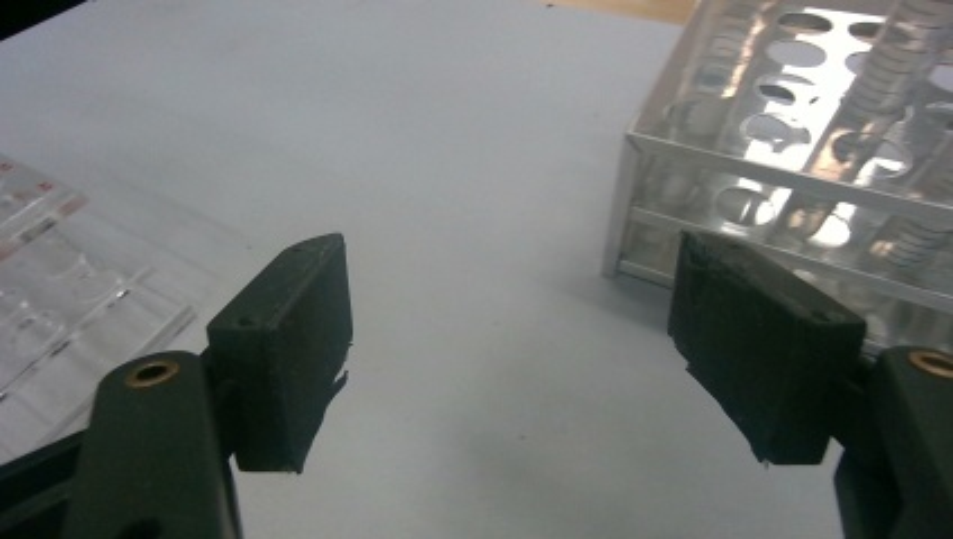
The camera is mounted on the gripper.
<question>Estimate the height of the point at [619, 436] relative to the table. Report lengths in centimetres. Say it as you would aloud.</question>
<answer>Zero centimetres</answer>
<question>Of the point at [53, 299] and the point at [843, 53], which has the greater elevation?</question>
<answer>The point at [843, 53]</answer>
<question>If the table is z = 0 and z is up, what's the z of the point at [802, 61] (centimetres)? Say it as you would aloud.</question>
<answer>Seven centimetres</answer>
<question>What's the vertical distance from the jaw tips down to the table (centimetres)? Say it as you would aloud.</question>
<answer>Eight centimetres</answer>
